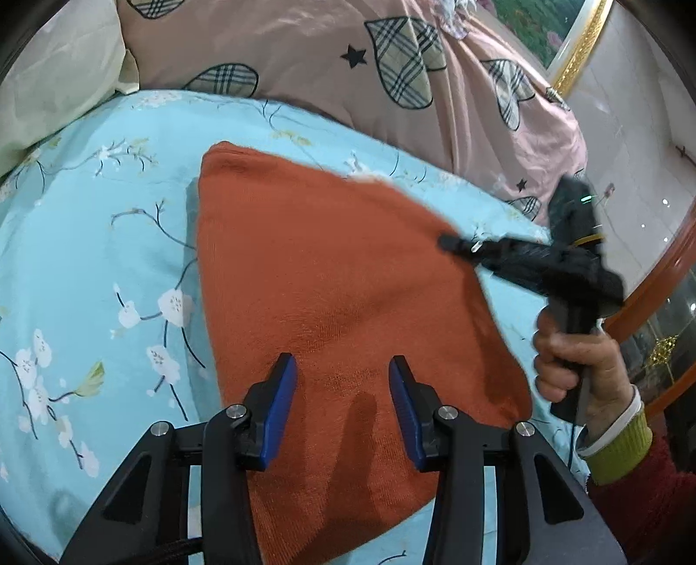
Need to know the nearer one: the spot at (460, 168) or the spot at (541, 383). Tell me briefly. The spot at (541, 383).
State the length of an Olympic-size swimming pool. 50 metres
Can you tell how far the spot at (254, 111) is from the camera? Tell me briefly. The camera is 0.339 metres from the spot at (254, 111).
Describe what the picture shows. An orange piece of clothing or cloth lies on a light blue floral bedsheet near some pillows, with black gripper jaws in the foreground and a hand at the right holding a black gripper device that touches the cloth.
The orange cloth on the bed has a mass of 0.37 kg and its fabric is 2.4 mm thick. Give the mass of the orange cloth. The orange cloth has a mass of 0.37 kg.
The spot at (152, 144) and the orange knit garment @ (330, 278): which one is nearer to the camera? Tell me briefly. The orange knit garment @ (330, 278), by the look of it.
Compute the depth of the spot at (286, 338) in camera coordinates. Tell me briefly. The spot at (286, 338) sits about 0.144 metres away.
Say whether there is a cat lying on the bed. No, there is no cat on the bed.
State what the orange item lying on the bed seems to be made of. Soft knitted fabric
